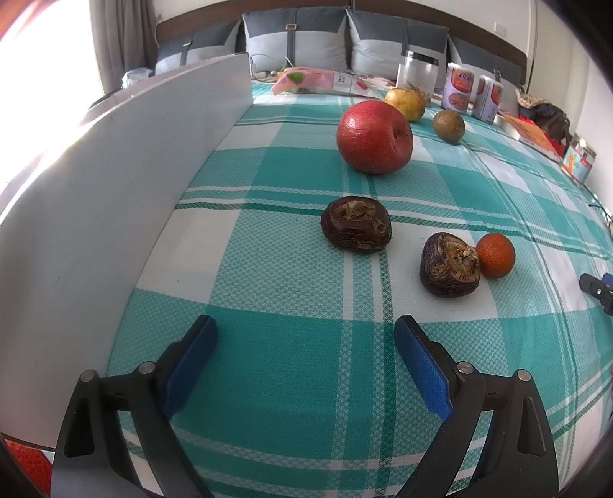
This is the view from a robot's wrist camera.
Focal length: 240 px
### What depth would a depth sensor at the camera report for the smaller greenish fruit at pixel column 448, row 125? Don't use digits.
Two hundred thirty-eight millimetres

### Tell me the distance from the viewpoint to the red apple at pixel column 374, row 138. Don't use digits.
One hundred sixty millimetres

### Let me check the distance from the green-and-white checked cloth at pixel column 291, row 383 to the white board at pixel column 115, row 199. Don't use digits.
One hundred forty millimetres

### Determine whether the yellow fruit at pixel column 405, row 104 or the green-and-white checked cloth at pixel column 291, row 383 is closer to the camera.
The green-and-white checked cloth

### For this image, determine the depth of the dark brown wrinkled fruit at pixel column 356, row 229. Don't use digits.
One hundred thirty-two millimetres

